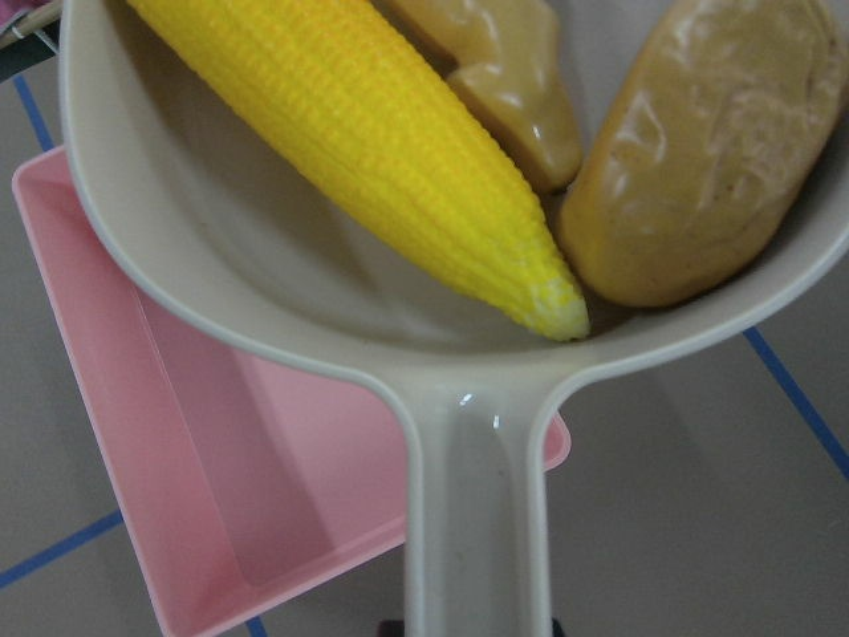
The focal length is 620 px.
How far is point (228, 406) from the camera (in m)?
0.458
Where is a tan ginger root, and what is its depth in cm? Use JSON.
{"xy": [511, 73], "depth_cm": 16.1}
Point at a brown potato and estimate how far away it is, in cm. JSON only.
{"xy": [703, 147], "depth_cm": 13.0}
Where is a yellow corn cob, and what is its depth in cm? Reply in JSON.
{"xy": [373, 147], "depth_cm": 15.1}
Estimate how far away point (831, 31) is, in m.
0.132
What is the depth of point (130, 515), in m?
0.371
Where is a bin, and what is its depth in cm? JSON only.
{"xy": [121, 400], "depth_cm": 42.2}
